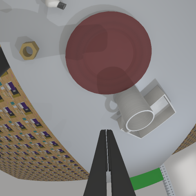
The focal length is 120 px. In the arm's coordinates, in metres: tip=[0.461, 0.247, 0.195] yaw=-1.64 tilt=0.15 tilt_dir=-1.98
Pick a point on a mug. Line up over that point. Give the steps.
Mug: at (132, 107)
Going straight down, the gripper lands at: (90, 68)
Error right in the image ≈ 0.076 m
Error up in the image ≈ -0.060 m
Image right, in the arm's axes = (cos(yaw), sin(yaw)) = (cos(-1.64), sin(-1.64)) = (-0.069, -0.998)
Image up, in the arm's axes = (-sin(yaw), cos(yaw)) = (0.998, -0.069)
Move = error right × image right + error up × image up = 0.076 × (-0.069, -0.998) + (-0.060) × (0.998, -0.069) = (-0.065, -0.072) m
New position = tip + move = (0.461, 0.247) + (-0.065, -0.072) = (0.396, 0.175) m
Length of the move = √((-0.065)² + (-0.072)²) = 0.097 m
Already lined up (within 0.02 m)? 0.097 ≥ 0.02, so no
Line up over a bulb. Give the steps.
Bulb: at (55, 4)
Going straight down, the gripper lands at: (90, 68)
Error right in the image ≈ -0.054 m
Error up in the image ≈ 0.128 m
Image right, in the arm's axes = (cos(yaw), sin(yaw)) = (cos(-1.64), sin(-1.64)) = (-0.069, -0.998)
Image up, in the arm's axes = (-sin(yaw), cos(yaw)) = (0.998, -0.069)
Move = error right × image right + error up × image up = -0.054 × (-0.069, -0.998) + 0.128 × (0.998, -0.069) = (0.131, 0.045) m
New position = tip + move = (0.461, 0.247) + (0.131, 0.045) = (0.592, 0.292) m
Length of the move = √(0.131² + 0.045²) = 0.139 m
Already lined up (within 0.02 m)? 0.139 ≥ 0.02, so no
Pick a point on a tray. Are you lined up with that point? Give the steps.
Tray: at (158, 110)
Going straight down, the gripper lands at: (90, 68)
Error right in the image ≈ 0.222 m
Error up in the image ≈ -0.154 m
Image right, in the arm's axes = (cos(yaw), sin(yaw)) = (cos(-1.64), sin(-1.64)) = (-0.069, -0.998)
Image up, in the arm's axes = (-sin(yaw), cos(yaw)) = (0.998, -0.069)
Move = error right × image right + error up × image up = 0.222 × (-0.069, -0.998) + (-0.154) × (0.998, -0.069) = (-0.169, -0.211) m
New position = tip + move = (0.461, 0.247) + (-0.169, -0.211) = (0.292, 0.036) m
Length of the move = √((-0.169)² + (-0.211)²) = 0.270 m
Lined up (within 0.02 m)? 0.270 ≥ 0.02, so no
